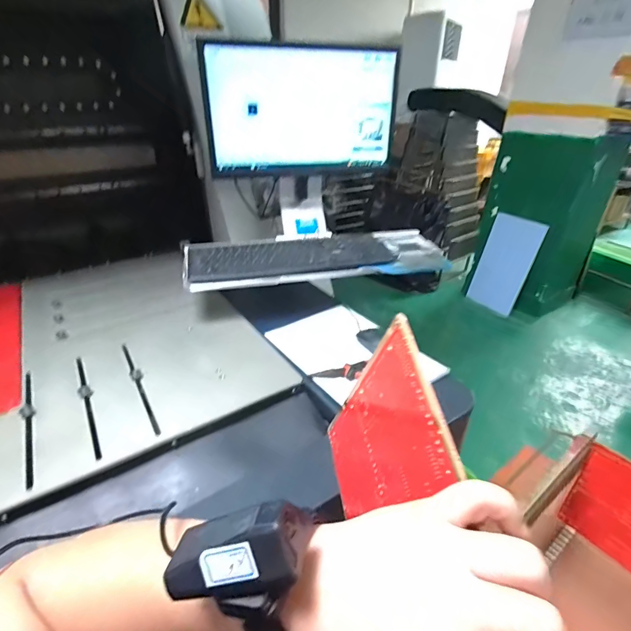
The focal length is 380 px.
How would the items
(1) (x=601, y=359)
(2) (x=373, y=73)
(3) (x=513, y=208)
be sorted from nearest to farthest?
1. (2) (x=373, y=73)
2. (1) (x=601, y=359)
3. (3) (x=513, y=208)

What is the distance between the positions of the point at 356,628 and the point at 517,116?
2.719 metres

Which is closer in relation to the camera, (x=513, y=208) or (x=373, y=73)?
(x=373, y=73)

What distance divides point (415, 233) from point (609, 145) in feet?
5.670

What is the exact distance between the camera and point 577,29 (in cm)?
194.6

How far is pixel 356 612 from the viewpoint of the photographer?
17.3cm

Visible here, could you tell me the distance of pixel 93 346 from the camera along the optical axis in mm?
741

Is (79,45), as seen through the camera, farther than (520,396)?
No

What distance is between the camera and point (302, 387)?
2.105ft

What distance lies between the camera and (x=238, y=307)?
3.225ft

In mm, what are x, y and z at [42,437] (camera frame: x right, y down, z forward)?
(-399, 178, 553)

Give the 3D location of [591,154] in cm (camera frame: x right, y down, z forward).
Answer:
(145.8, -85.2, 200.0)

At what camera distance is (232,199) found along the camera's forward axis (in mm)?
1092

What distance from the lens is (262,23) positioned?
122.1cm

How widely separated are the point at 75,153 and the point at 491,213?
238.7 centimetres

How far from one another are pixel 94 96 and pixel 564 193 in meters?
2.326

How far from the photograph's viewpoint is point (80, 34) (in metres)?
1.085

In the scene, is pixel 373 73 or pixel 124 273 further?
pixel 124 273

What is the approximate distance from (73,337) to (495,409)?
1761 mm

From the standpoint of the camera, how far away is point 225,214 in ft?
3.655

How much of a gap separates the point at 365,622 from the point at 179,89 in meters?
1.225

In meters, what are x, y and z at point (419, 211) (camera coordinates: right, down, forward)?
(0.729, -0.729, 2.648)

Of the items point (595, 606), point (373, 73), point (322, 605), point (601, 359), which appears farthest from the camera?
point (601, 359)
